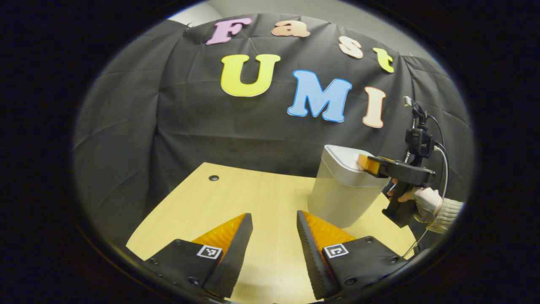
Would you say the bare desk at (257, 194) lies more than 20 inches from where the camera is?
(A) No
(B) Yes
(B)
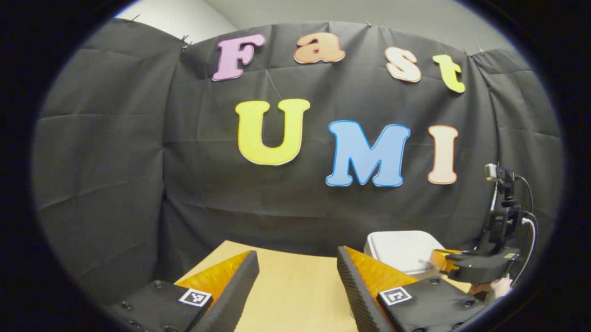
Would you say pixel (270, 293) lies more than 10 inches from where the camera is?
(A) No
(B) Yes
(B)
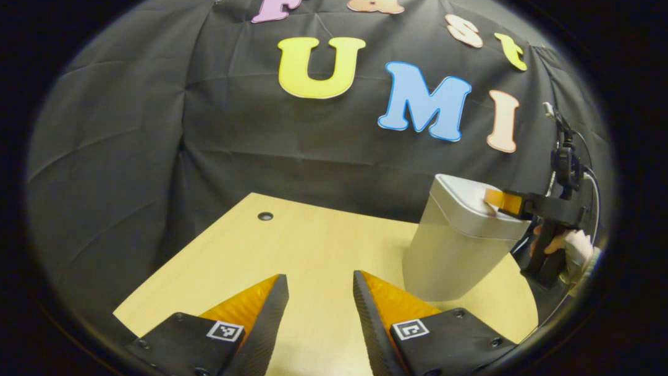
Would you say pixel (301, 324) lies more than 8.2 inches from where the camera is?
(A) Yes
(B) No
(A)
